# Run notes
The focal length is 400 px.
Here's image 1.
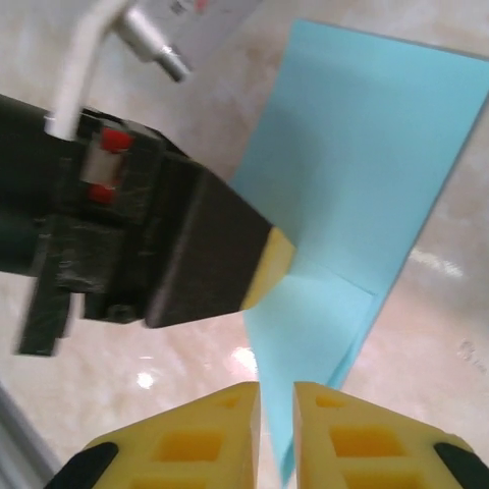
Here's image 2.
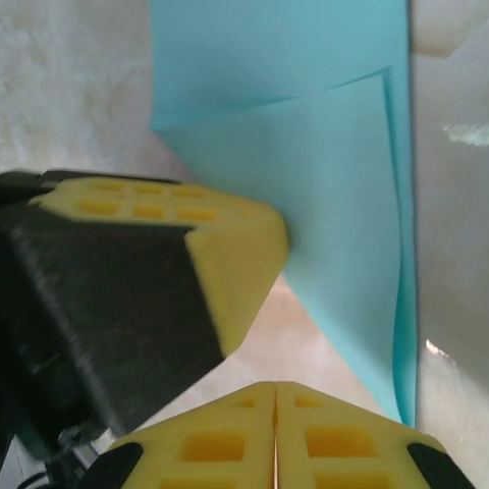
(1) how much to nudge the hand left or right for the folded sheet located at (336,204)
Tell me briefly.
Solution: 0.6 inches to the right to line up with the folded sheet located at (336,204).
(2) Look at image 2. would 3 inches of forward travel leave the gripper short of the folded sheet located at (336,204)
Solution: no
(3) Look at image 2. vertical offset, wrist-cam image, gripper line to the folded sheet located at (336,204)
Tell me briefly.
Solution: About 1.4 inches up.
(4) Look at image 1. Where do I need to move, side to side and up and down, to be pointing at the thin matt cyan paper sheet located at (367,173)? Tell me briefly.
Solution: It needs 1.5 inches to the right and 1.0 inches up.
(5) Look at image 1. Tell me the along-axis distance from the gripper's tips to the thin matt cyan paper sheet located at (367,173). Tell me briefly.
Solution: 4.0 inches forward.
